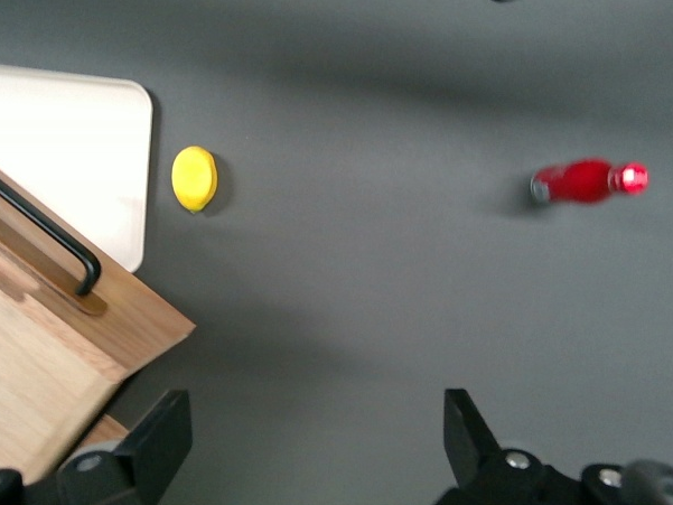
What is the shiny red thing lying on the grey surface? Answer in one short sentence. It looks like a small red bottle lying on its side.
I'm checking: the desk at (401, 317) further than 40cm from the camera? Yes
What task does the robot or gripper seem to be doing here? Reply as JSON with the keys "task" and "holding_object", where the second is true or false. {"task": "unclear, perhaps tabletop pick-and-place with the gripper open above the surface", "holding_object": false}
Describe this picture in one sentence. Seen from above, a grey surface holds a pale tray, a wooden box-like object with a handle, a yellow lemon-like item and a small red bottle, with black gripper fingers at the bottom edge.
